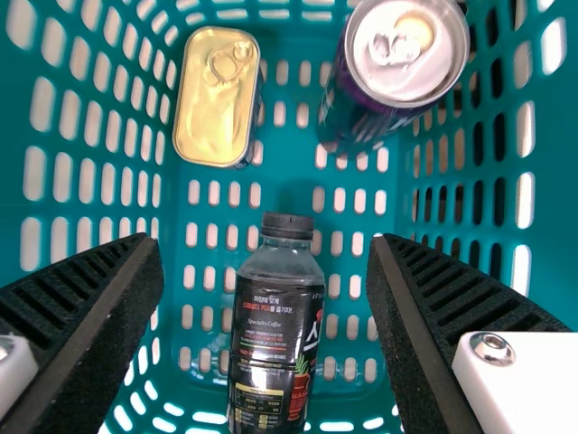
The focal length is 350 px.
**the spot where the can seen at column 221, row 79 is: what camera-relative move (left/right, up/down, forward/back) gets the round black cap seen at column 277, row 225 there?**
left 4.2 centimetres; up 10.9 centimetres; forward 0.8 centimetres

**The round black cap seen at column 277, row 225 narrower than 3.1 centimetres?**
yes

